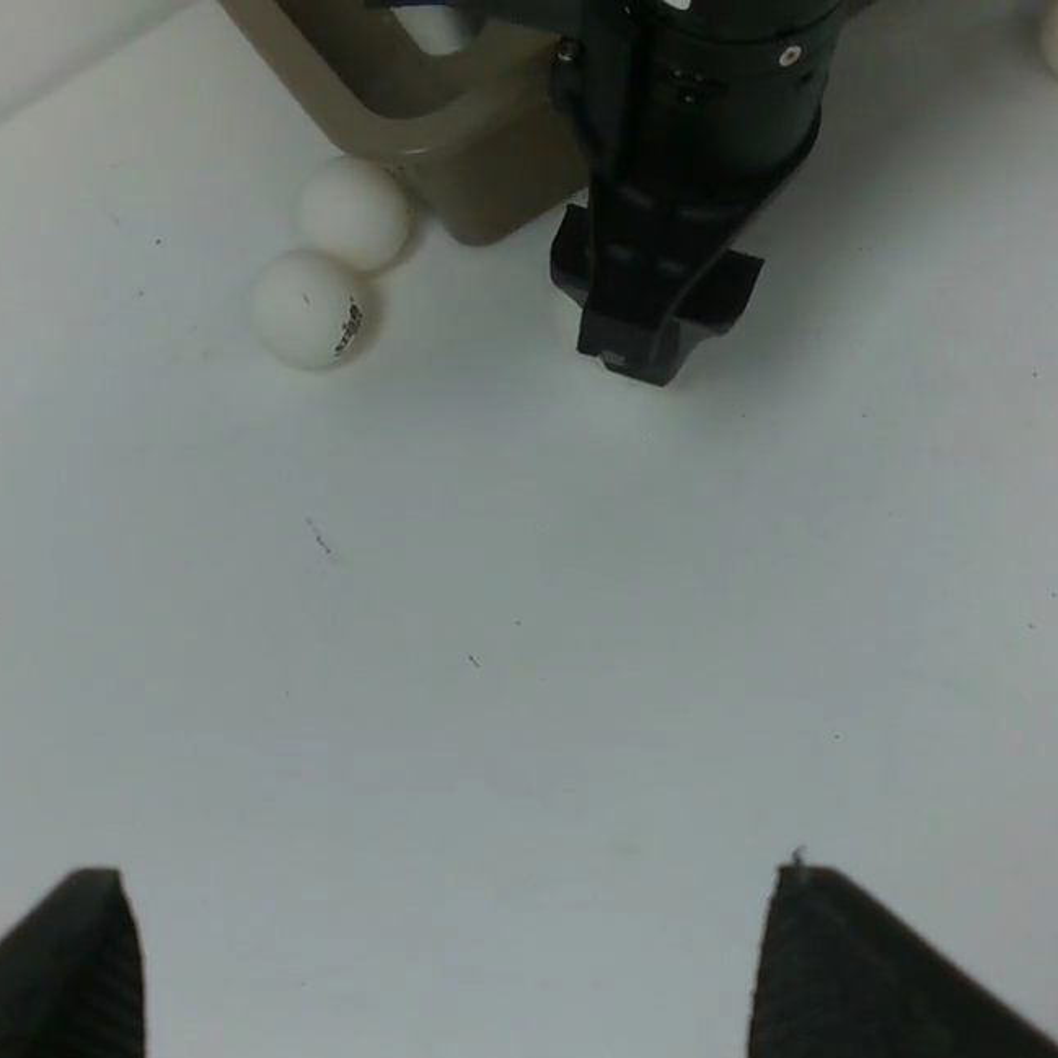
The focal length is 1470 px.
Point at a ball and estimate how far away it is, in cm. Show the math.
Location: (351, 206)
Endpoints: (305, 185), (406, 238)
Size in pixels = √((406 − 305)² + (238 − 185)²) = 114 px
Real size ≈ 3.9 cm
Depth = focal length × real size / size in pixels = 1470 × 3.9 / 114 = 50.3 cm
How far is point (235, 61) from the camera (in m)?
0.59
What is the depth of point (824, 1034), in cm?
10.0
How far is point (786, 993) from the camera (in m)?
0.11
